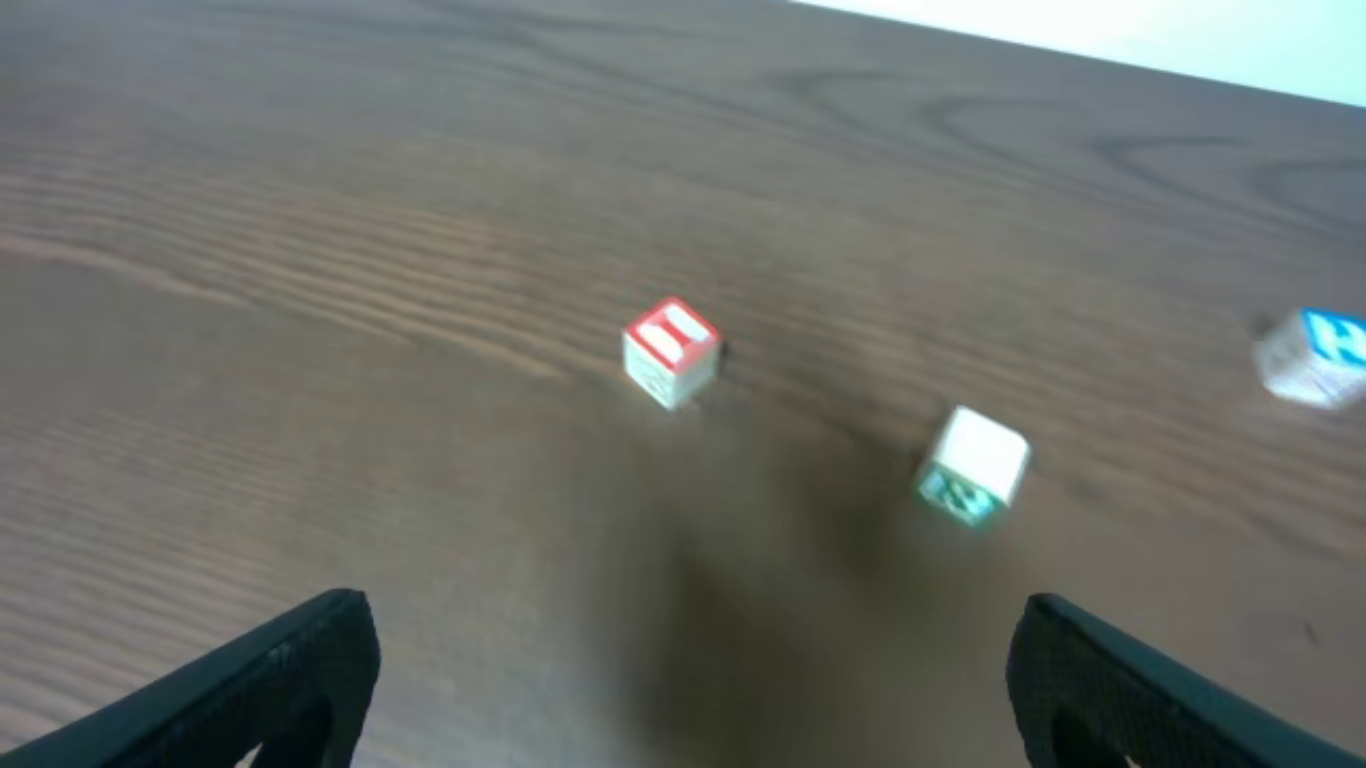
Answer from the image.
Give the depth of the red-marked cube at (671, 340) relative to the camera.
It's about 28.8 cm away.

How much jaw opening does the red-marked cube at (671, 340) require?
About 4.0 cm.

